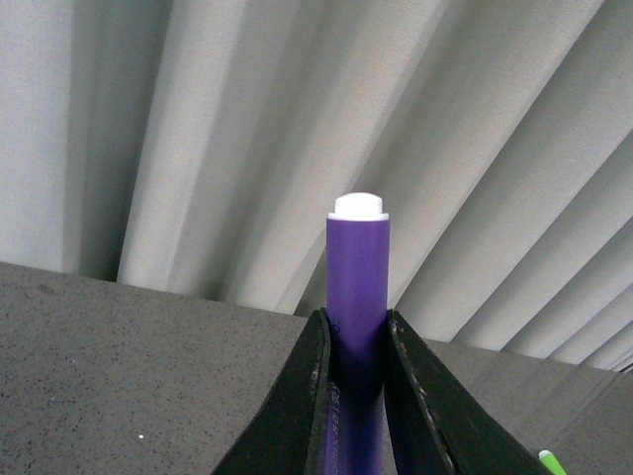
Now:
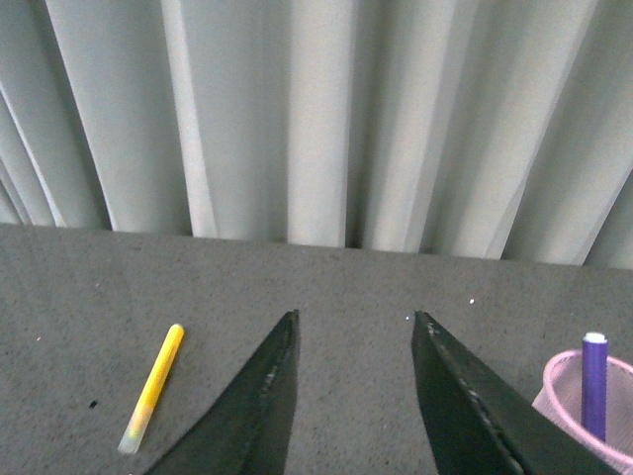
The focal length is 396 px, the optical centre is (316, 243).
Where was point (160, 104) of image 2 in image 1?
out of view
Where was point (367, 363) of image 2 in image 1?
out of view
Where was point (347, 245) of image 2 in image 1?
[85, 275]
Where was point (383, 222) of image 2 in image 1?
[136, 246]
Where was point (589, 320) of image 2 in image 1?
hidden
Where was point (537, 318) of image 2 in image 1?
hidden
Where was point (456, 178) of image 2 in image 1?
[252, 205]
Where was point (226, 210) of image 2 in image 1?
out of view
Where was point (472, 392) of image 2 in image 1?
on the gripper
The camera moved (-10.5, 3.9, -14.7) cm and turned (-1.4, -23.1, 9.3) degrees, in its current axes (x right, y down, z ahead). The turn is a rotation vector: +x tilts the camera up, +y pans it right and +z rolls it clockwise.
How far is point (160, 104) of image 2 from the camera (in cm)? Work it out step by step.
Same point in image 1: out of view, so can't triangulate
Depth by eye ≈ 52.6 cm
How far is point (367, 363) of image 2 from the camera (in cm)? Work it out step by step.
Same point in image 1: out of view, so can't triangulate
Depth by eye ≈ 41.2 cm
